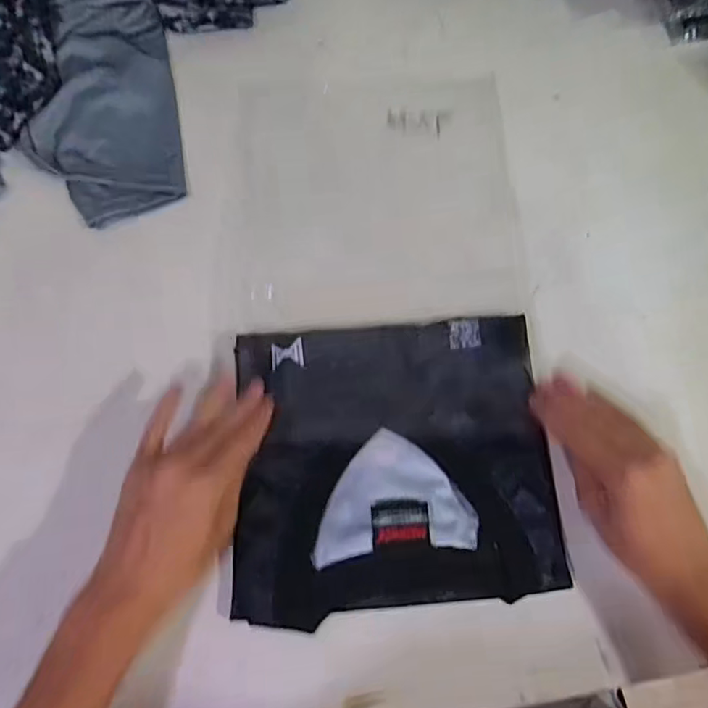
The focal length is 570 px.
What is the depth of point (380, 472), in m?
0.413
